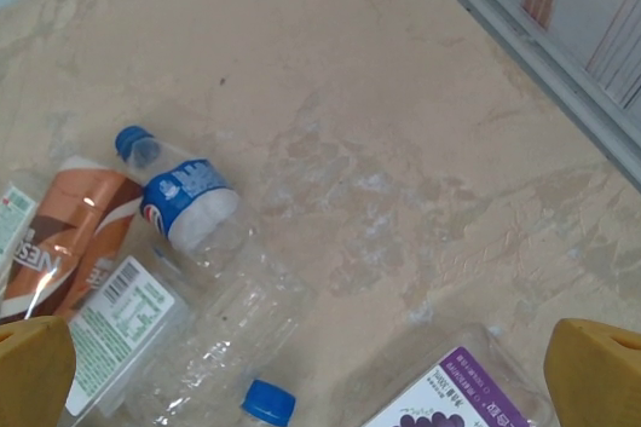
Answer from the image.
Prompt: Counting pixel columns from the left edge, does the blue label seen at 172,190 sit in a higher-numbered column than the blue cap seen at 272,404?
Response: no

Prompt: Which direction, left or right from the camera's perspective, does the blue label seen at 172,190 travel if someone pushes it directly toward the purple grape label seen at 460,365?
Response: right

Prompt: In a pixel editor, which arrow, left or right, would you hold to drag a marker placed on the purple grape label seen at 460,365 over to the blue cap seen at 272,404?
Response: left

